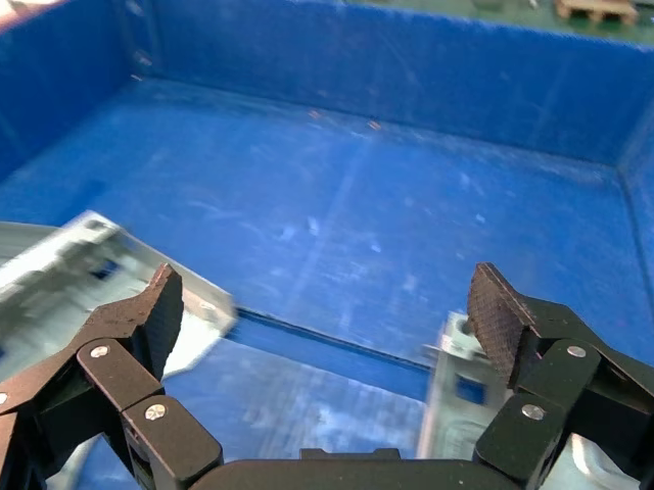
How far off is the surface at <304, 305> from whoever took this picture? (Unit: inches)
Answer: 11.1 in.
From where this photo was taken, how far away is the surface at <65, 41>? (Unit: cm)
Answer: 35.7 cm.
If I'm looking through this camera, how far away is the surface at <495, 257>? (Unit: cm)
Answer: 32.6 cm.
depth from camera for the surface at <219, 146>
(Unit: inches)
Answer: 16.0 in.
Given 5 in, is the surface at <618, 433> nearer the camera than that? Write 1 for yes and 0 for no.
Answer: 1
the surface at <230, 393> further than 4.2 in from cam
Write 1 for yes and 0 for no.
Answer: 1
